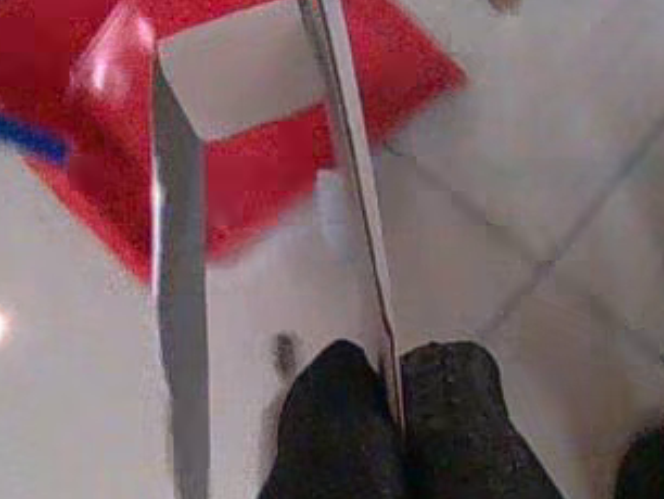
**Quick one: depth of the point at x=202, y=44? Report lengths in inches. Answer in JSON.**
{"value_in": 5.5}

**Does the point at x=639, y=192 fall at a range of less than 40 inches from the camera? Answer in JSON.**
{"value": true}

**What's the camera's distance to the point at x=554, y=272? Report lengths in inches. Answer in JSON.**
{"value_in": 24.0}

